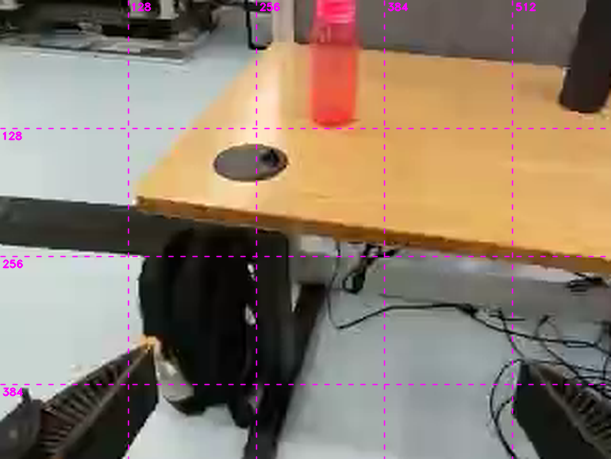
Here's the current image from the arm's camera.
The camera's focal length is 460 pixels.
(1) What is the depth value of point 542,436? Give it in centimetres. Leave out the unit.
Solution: 14.9
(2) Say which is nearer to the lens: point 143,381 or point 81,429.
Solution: point 81,429
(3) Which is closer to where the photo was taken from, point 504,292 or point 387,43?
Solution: point 387,43
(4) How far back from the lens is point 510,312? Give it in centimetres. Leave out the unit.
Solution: 127.7
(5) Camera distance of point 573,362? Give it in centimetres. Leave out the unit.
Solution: 114.0
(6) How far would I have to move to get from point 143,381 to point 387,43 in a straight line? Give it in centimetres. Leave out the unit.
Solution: 94.1
